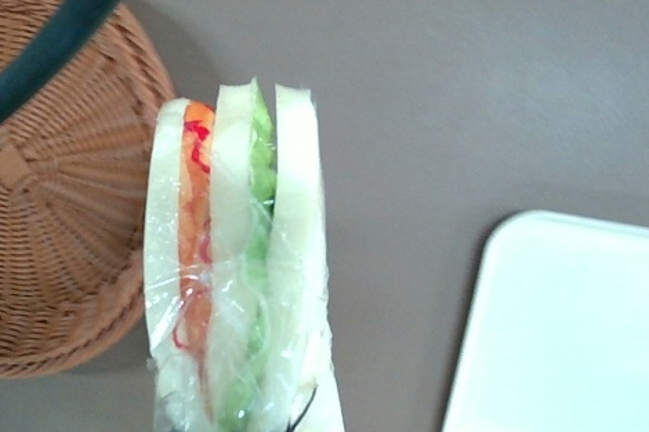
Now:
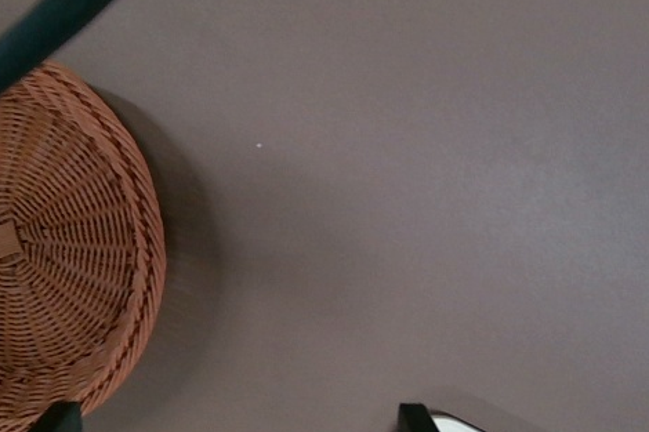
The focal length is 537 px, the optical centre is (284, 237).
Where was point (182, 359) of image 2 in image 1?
hidden
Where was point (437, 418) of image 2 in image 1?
[521, 217]
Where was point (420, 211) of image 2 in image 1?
out of view
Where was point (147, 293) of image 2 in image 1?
hidden
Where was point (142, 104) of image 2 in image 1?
out of view
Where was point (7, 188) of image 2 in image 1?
hidden
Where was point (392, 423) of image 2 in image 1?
[474, 239]
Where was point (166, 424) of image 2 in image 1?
hidden
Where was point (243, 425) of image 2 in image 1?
hidden
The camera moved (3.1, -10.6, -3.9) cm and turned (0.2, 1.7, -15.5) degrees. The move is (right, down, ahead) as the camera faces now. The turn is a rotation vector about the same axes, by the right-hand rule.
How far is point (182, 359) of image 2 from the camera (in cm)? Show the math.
Same point in image 1: hidden, so can't triangulate
Estimated depth ~ 43.1 cm
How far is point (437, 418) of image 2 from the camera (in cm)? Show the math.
Same point in image 1: (521, 217)
Lens distortion: small
Without the rotation = (521, 217) rotated by (-0.2, -1.7, 15.5) degrees = (499, 280)
Shift in y = 280 - 418 = -138 px
Pixels from centre = 280 - 237 = 43 px
Depth = (focal length * move down - pixels from centre * move ahead) / shift = (537 * (-10.6) - 43 * (-3.9)) / (-138) = (-5692.2 - (-167.7)) / (-138) = -5524.5 / (-138) = 40.0 cm
